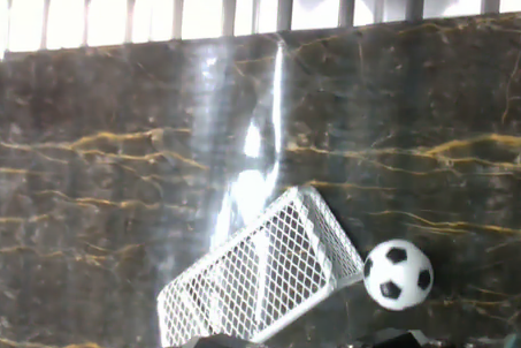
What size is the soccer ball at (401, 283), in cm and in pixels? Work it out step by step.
Real size ≈ 3.4 cm
Opposite edges: (385, 242), (410, 307)
Apparent size = √((410 - 385)² + (307 - 242)²) = 70 px
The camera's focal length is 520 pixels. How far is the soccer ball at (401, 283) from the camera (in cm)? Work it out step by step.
Distance = focal length · real size / apparent size = 520 · 3.4 / 70 = 25.3 cm
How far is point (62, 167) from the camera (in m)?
0.38
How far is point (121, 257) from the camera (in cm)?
36.0
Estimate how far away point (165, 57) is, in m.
0.35
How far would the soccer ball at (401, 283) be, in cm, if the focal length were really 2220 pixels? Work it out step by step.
Distance = focal length · real size / apparent size = 2220 · 3.4 / 70 = 107.8 cm
